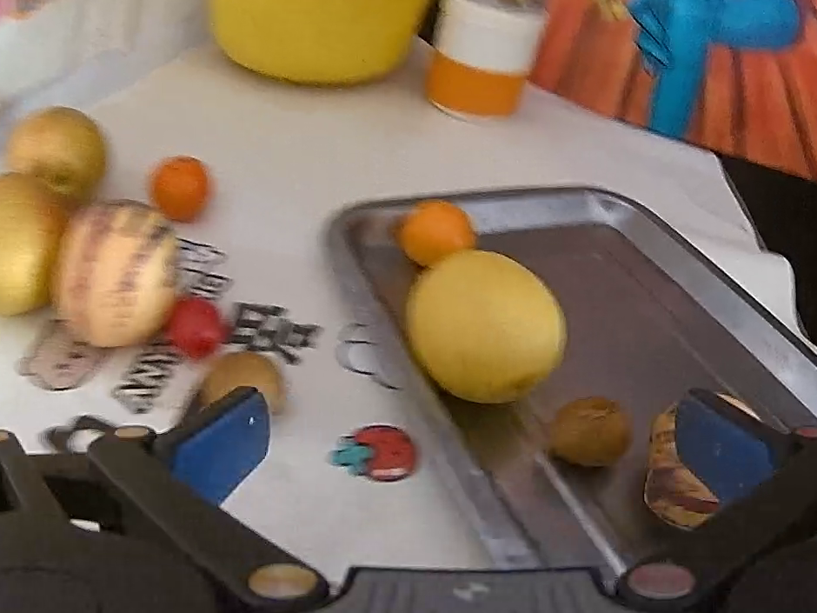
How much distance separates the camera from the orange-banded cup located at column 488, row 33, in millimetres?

Roughly 460 millimetres from the viewpoint.

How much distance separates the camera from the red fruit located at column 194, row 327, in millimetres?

Roughly 221 millimetres from the viewpoint.

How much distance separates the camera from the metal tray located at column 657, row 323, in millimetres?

Roughly 315 millimetres from the viewpoint.

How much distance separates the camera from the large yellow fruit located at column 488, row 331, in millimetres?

Roughly 227 millimetres from the viewpoint.

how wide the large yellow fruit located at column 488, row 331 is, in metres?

I'd put it at 0.054 metres.

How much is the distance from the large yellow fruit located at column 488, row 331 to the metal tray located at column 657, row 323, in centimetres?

12.5 centimetres or so.

